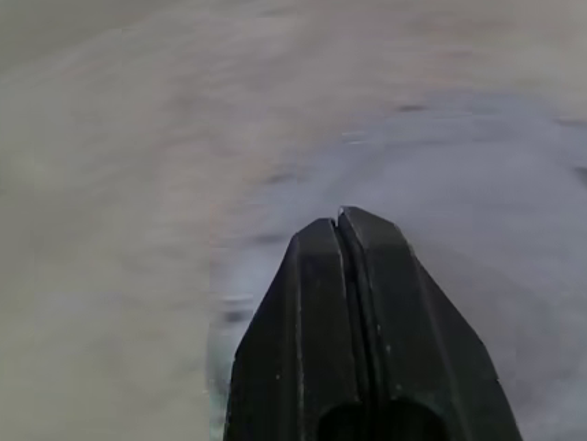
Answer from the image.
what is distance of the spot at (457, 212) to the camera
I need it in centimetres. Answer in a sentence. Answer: The spot at (457, 212) sits 9.8 centimetres from the camera.
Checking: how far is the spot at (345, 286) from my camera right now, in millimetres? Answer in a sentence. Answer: Measured from the camera, the spot at (345, 286) is 72 millimetres away.
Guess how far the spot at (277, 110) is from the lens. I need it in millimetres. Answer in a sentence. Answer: The spot at (277, 110) sits 180 millimetres from the camera.
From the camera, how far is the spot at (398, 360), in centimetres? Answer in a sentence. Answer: Seen from the camera, the spot at (398, 360) lies at a depth of 6.2 centimetres.
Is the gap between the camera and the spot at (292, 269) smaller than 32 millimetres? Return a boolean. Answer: false
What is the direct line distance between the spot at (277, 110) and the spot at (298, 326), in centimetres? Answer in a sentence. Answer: The distance of the spot at (277, 110) from the spot at (298, 326) is about 12.5 centimetres.
